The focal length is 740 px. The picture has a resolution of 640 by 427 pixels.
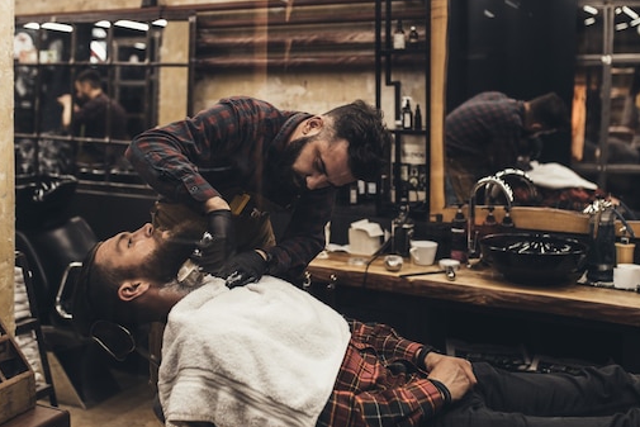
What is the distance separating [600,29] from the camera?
289 cm

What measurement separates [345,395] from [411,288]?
104 cm

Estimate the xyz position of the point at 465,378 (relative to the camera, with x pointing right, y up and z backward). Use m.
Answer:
(0.43, -0.48, -2.17)

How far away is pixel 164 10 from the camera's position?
10.1 ft

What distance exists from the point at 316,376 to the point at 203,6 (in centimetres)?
172

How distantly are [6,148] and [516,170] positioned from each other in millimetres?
1999

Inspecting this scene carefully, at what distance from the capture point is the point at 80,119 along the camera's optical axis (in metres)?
3.44

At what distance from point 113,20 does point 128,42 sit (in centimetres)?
12

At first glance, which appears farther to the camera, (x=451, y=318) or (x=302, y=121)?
(x=451, y=318)

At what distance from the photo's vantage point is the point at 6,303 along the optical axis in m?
2.46

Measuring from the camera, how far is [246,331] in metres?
1.93

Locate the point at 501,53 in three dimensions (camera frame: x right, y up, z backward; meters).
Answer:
(0.76, 0.67, -3.08)

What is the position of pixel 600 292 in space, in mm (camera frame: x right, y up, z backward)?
(1042, -292, -2731)

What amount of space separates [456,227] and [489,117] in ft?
1.63

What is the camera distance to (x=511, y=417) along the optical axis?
2.04 m

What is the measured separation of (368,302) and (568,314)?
2.51 ft

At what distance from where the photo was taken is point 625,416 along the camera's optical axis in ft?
6.70

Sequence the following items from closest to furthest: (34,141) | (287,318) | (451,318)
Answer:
(287,318) < (451,318) < (34,141)

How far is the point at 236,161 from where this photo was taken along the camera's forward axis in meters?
2.15

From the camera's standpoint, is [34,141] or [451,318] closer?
[451,318]

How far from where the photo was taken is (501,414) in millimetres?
2063

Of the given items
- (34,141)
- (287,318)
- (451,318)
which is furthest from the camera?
(34,141)

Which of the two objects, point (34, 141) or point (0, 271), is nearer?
point (0, 271)
